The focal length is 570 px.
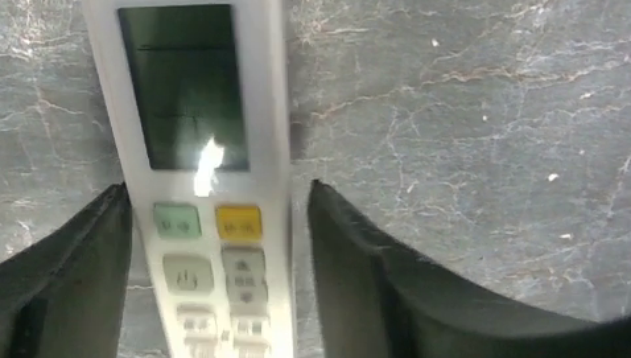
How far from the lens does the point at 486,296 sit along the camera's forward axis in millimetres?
88

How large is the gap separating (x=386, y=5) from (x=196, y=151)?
0.200 feet

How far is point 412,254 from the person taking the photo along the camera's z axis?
0.344 ft

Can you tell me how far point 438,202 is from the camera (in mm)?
182

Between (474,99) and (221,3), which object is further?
(474,99)

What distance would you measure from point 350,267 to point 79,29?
8.4cm

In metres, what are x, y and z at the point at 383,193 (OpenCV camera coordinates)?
(0.019, 0.004, 0.176)

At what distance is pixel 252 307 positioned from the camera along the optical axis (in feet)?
0.503

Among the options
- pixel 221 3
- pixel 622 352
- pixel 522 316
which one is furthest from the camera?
pixel 221 3

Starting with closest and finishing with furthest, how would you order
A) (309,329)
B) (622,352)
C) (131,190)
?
(622,352) → (131,190) → (309,329)

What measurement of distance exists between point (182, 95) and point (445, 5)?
0.073 meters

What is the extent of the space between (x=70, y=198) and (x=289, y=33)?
7.7 centimetres

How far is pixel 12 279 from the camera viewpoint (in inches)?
3.25

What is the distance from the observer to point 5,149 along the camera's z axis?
0.141m

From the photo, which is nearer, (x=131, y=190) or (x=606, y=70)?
(x=131, y=190)

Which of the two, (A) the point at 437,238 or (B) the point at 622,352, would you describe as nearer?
(B) the point at 622,352

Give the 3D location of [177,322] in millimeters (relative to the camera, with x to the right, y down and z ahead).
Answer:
(-38, 40, 157)

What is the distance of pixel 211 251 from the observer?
0.462ft

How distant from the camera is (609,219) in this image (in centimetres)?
20.1

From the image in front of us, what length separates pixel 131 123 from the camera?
4.64 inches

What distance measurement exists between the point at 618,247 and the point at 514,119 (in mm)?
70

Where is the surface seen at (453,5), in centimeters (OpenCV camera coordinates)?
(3.4, -4.4, 14.8)
